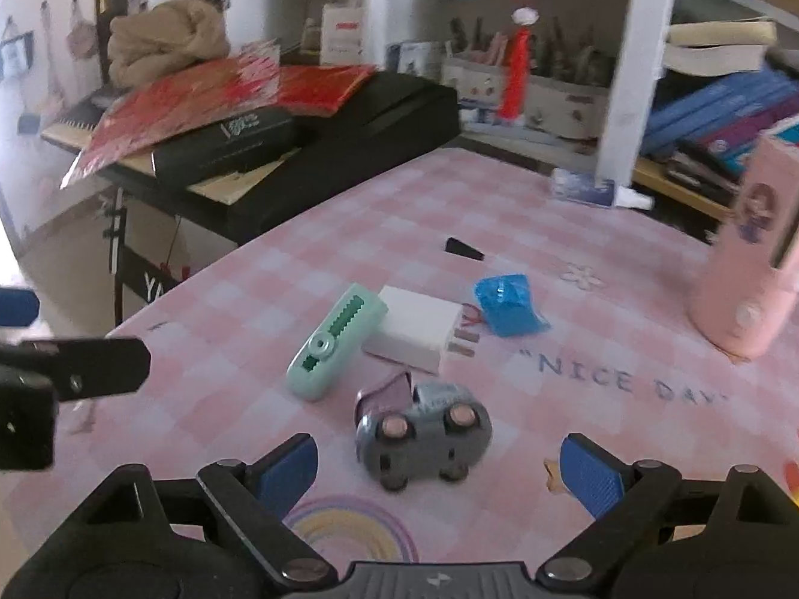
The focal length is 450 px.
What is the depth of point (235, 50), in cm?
77.0
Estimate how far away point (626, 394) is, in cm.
26.7
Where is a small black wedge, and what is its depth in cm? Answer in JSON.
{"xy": [461, 248], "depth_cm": 36.3}
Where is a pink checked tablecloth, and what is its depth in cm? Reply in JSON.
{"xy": [572, 224], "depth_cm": 42.5}
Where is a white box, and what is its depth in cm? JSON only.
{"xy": [418, 326], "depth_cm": 26.0}
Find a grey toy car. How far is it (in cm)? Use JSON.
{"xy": [424, 439], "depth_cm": 18.7}
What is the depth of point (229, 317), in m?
0.287
